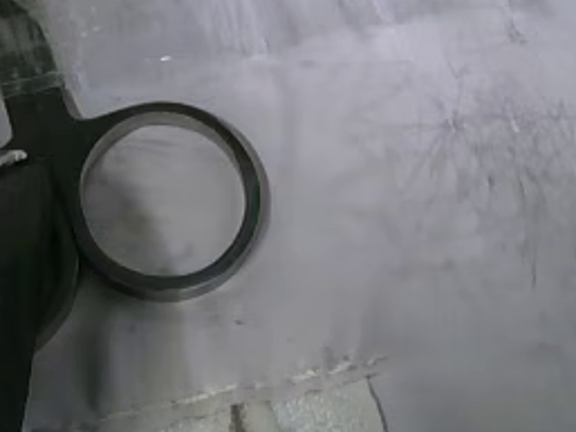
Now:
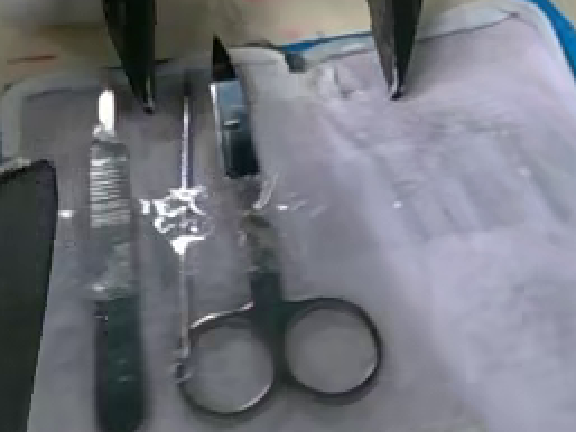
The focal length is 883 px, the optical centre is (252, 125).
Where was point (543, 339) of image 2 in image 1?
[495, 217]
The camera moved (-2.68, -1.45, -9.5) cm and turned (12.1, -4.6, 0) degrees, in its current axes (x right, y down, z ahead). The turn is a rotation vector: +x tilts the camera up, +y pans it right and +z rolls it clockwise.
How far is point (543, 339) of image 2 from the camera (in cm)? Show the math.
Same point in image 1: (495, 217)
Lens distortion: small
With the camera's turn undone = (495, 217) rotated by (-12.1, 4.6, 0) degrees = (587, 418)
Disparity in y = 418 - 339 = 79 px
Pixels from centre = 418 - 125 = 293 px
Depth = (focal length × move down - pixels from centre × move ahead) / disparity = (883 × (-1.45) - 293 × (-9.5)) / 79 = (-1280.35 - (-2783.5)) / 79 = 1503.15 / 79 = 19.0 cm
